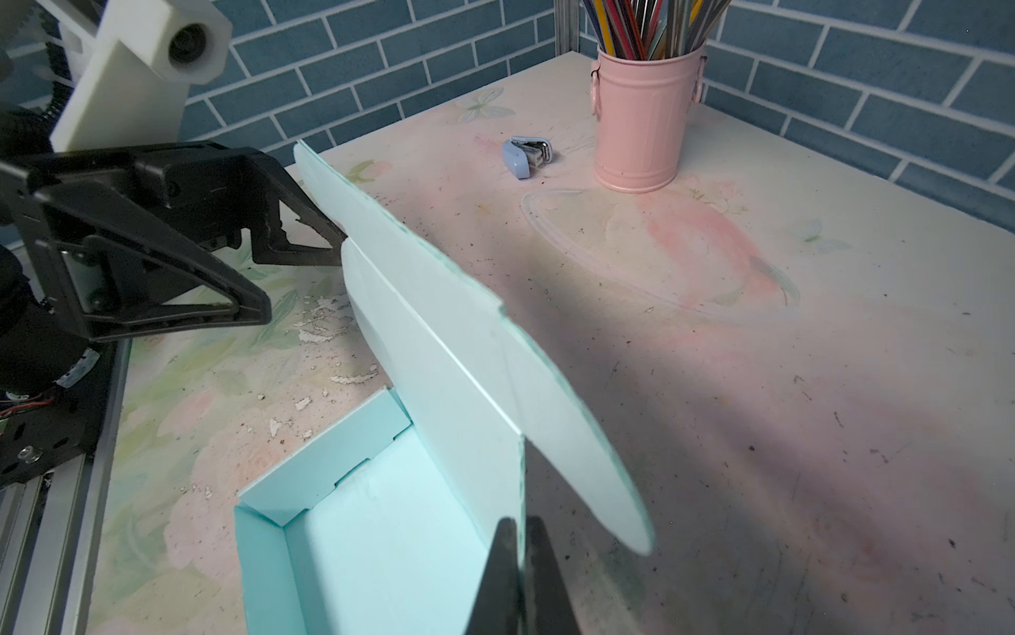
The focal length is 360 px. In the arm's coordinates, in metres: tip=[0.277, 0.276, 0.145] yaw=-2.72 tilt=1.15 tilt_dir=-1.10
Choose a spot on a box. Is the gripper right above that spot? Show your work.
Box: pixel (368, 521)
Going straight down, the gripper lands at: (540, 592)
Gap right in the picture ≈ -0.108 m
Gap up in the picture ≈ 0.038 m
Picture right, in the arm's axes = (cos(yaw), sin(yaw)) = (cos(-2.72), sin(-2.72)) = (-0.912, -0.409)
Picture up, in the arm's axes = (-sin(yaw), cos(yaw)) = (0.409, -0.912)
Move = gap right · picture right + gap up · picture up = -0.108 · (-0.912, -0.409) + 0.038 · (0.409, -0.912) = (0.114, 0.010) m
Target = tip + move = (0.277, 0.276) + (0.114, 0.010) = (0.391, 0.286) m
Length of the move = √(0.114² + 0.010²) = 0.114 m
Lined up (within 0.02 m)? 0.114 ≥ 0.02, so no
